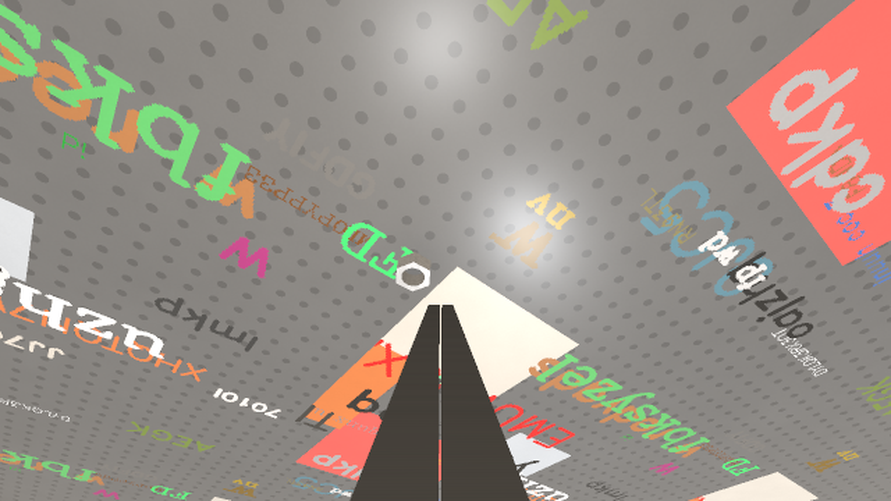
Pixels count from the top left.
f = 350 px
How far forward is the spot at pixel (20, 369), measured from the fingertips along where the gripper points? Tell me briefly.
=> Estimated 2.5 cm.
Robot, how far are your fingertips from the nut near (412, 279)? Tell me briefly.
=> roughly 2.4 cm
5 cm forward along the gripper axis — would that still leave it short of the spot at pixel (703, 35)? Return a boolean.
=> false
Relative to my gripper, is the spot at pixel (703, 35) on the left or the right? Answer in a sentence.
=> It's right for the spot at pixel (703, 35).
